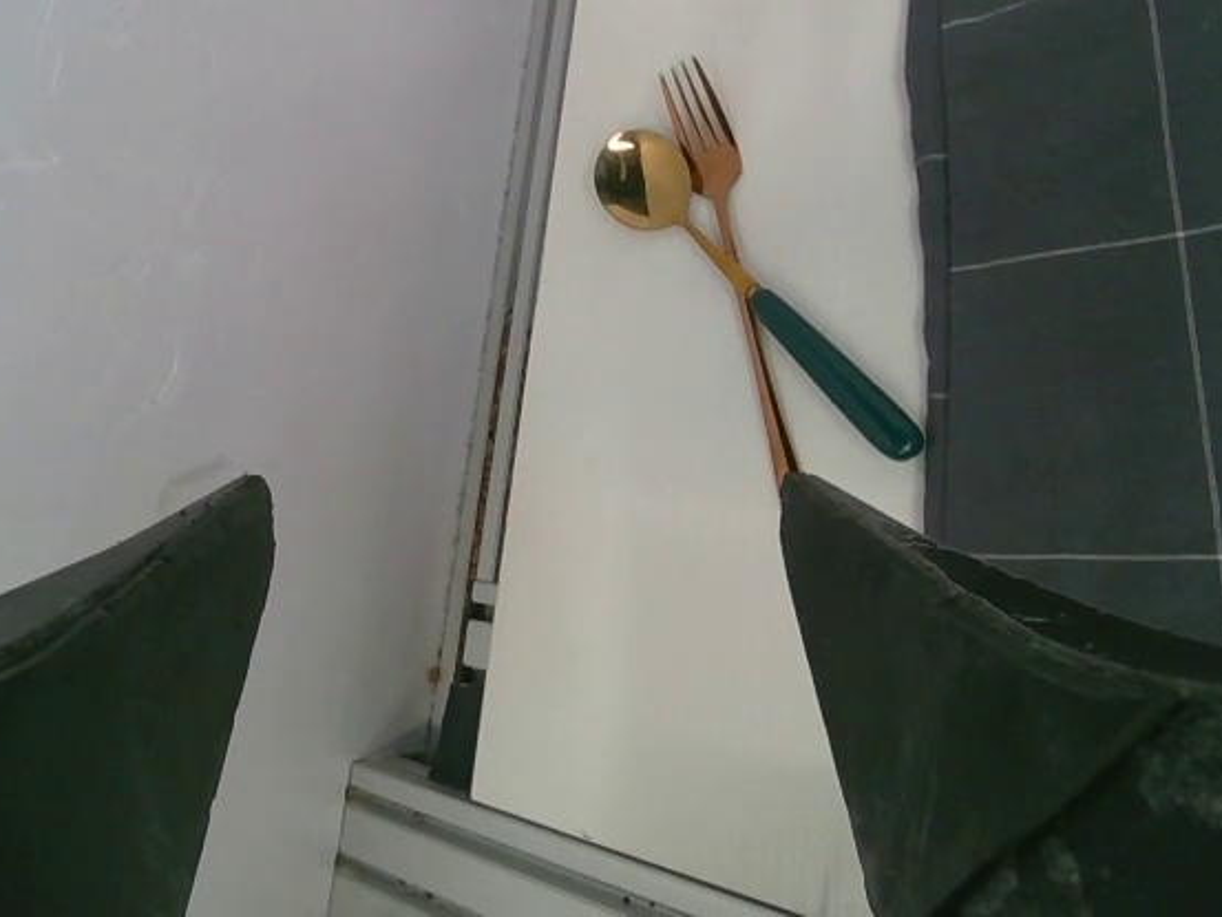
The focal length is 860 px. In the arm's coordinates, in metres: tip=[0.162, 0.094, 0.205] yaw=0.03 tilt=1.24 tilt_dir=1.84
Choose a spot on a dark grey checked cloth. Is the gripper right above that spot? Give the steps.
Dark grey checked cloth: at (1072, 16)
Spot straight below the gripper: (847, 567)
Gap right in the picture ≈ 0.099 m
Gap up in the picture ≈ 0.180 m
Picture right, in the arm's axes = (cos(yaw), sin(yaw)) = (cos(0.03), sin(0.03)) = (1.000, 0.030)
Picture up, in the arm's axes = (-sin(yaw), cos(yaw)) = (-0.030, 1.000)
Move = gap right * picture right + gap up * picture up = 0.099 * (1.000, 0.030) + 0.180 * (-0.030, 1.000) = (0.094, 0.183) m
New position = tip + move = (0.162, 0.094) + (0.094, 0.183) = (0.256, 0.277) m
Length of the move = sqrt(0.094^2 + 0.183^2) = 0.206 m
Lined up (within 0.02 m)? 0.206 >= 0.02, so no
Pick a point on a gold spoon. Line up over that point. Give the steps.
Gold spoon: at (641, 171)
Spot straight below the gripper: (847, 567)
Gap right in the picture ≈ -0.061 m
Gap up in the picture ≈ 0.167 m
Picture right, in the arm's axes = (cos(yaw), sin(yaw)) = (cos(0.03), sin(0.03)) = (1.000, 0.030)
Picture up, in the arm's axes = (-sin(yaw), cos(yaw)) = (-0.030, 1.000)
Move = gap right * picture right + gap up * picture up = -0.061 * (1.000, 0.030) + 0.167 * (-0.030, 1.000) = (-0.066, 0.165) m
New position = tip + move = (0.162, 0.094) + (-0.066, 0.165) = (0.096, 0.259) m
Length of the move = sqrt((-0.066)^2 + 0.165^2) = 0.178 m
Lined up already (within 0.02 m)? 0.178 >= 0.02, so no
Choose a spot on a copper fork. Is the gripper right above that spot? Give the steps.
Copper fork: at (699, 120)
Spot straight below the gripper: (847, 567)
Gap right in the picture ≈ -0.041 m
Gap up in the picture ≈ 0.195 m
Picture right, in the arm's axes = (cos(yaw), sin(yaw)) = (cos(0.03), sin(0.03)) = (1.000, 0.030)
Picture up, in the arm's axes = (-sin(yaw), cos(yaw)) = (-0.030, 1.000)
Move = gap right * picture right + gap up * picture up = -0.041 * (1.000, 0.030) + 0.195 * (-0.030, 1.000) = (-0.047, 0.194) m
New position = tip + move = (0.162, 0.094) + (-0.047, 0.194) = (0.115, 0.288) m
Length of the move = sqrt((-0.047)^2 + 0.194^2) = 0.200 m
Lined up (within 0.02 m)? 0.200 >= 0.02, so no
